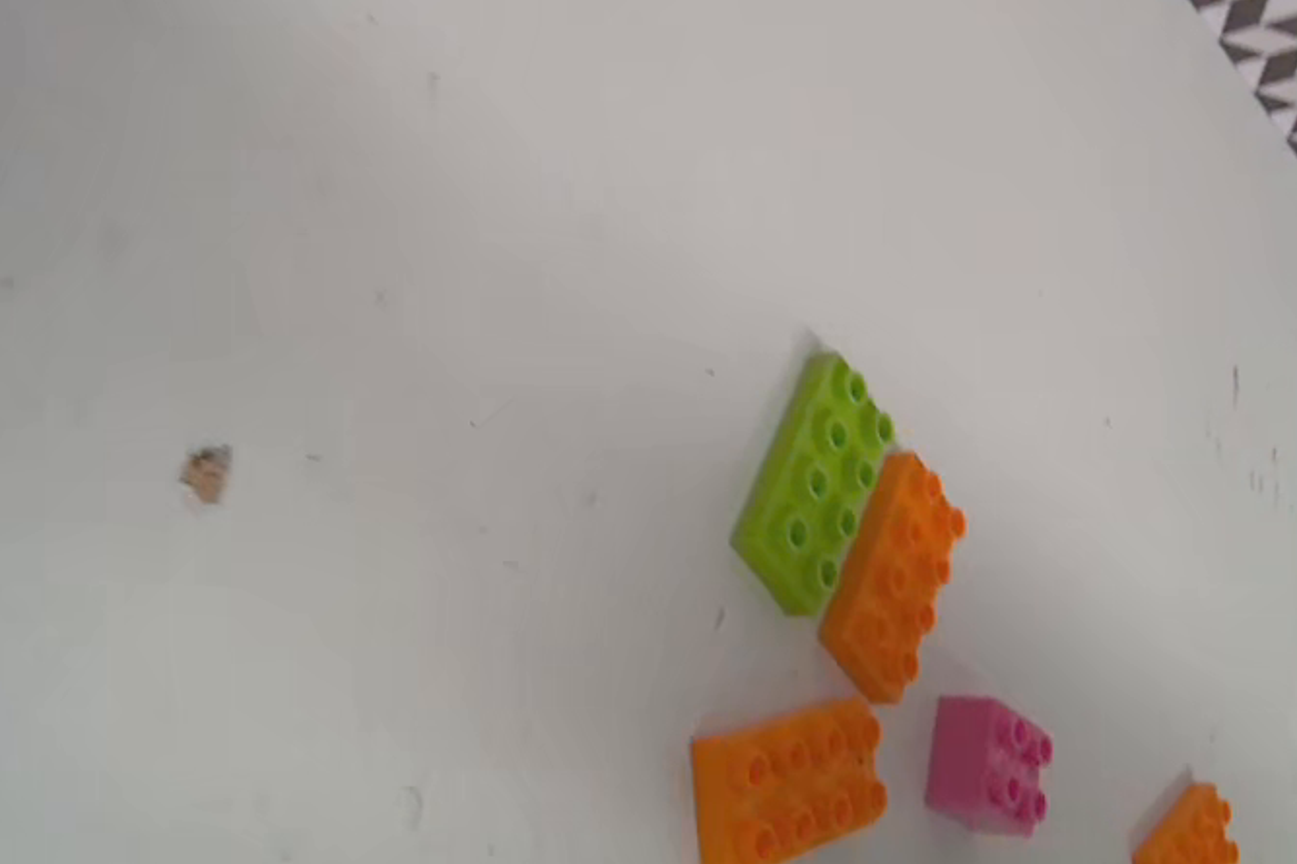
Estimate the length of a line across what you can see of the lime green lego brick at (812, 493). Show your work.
True span ≈ 6.6 cm
Edges: (769, 592), (862, 380)
Apparent span = √((862 - 769)² + (592 - 380)²) = 232 px
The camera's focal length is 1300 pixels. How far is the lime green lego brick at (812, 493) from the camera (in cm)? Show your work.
Distance = focal length · true span / apparent span = 1300 · 6.6 / 232 = 37.0 cm
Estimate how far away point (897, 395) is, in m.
0.409
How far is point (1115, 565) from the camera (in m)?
0.502
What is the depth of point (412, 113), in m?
0.285
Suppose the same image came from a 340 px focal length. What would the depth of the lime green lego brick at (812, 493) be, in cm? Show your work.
Distance = focal length · true span / apparent span = 340 · 6.6 / 232 = 9.7 cm
